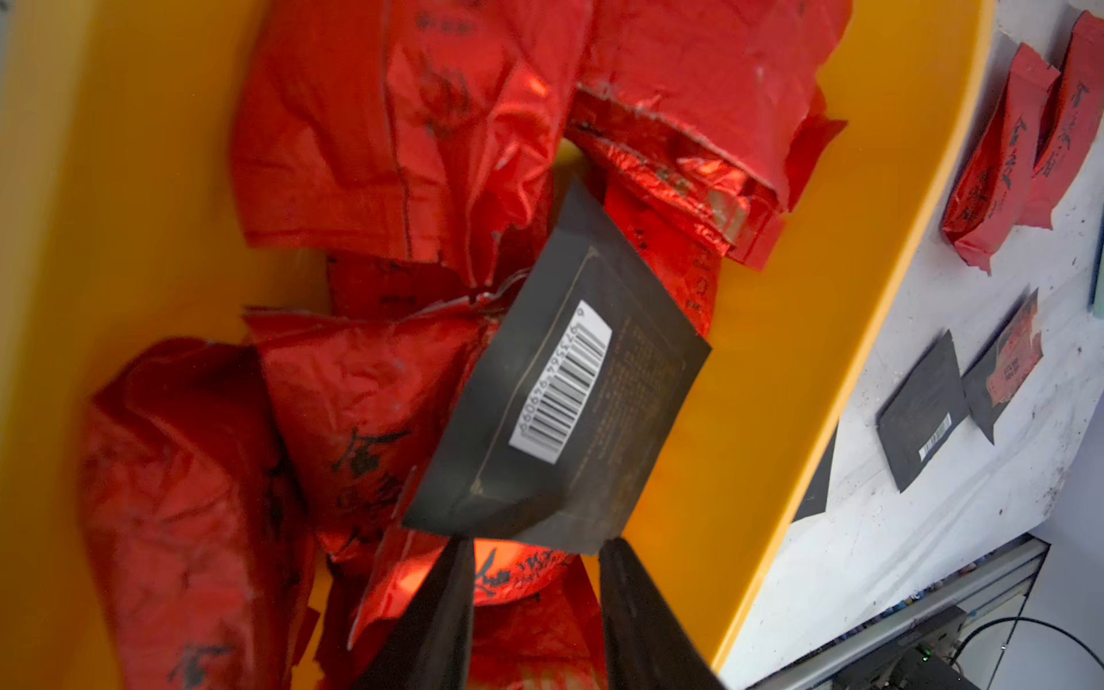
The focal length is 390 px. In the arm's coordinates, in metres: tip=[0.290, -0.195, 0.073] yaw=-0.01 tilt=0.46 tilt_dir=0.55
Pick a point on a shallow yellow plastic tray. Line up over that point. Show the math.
Shallow yellow plastic tray: at (128, 264)
Going straight down, the gripper lands at: (536, 548)
Gap right in the image ≈ -0.065 m
Gap up in the image ≈ 0.068 m
Image right, in the arm's axes = (cos(yaw), sin(yaw)) = (cos(-0.01), sin(-0.01)) = (1.000, -0.010)
Image up, in the arm's axes = (-sin(yaw), cos(yaw)) = (0.010, 1.000)
Move = gap right · image right + gap up · image up = -0.065 · (1.000, -0.010) + 0.068 · (0.010, 1.000) = (-0.064, 0.069) m
Goal = tip + move = (0.290, -0.195) + (-0.064, 0.069) = (0.226, -0.126) m
Distance to move = √((-0.064)² + 0.069²) = 0.094 m
Lined up before moving (within 0.02 m)? 0.094 ≥ 0.02, so no
